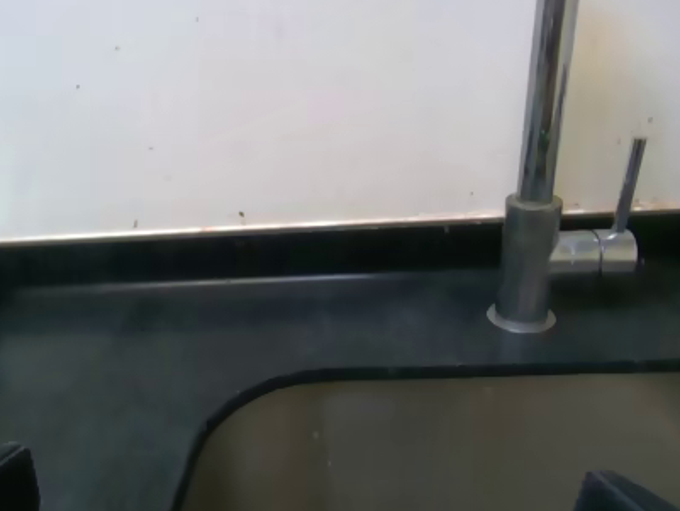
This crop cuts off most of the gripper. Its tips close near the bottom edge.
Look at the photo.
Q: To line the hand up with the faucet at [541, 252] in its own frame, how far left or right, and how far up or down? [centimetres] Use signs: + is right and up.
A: (+15.8, -8.0)
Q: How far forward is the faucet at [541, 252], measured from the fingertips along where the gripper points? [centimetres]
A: 28.3
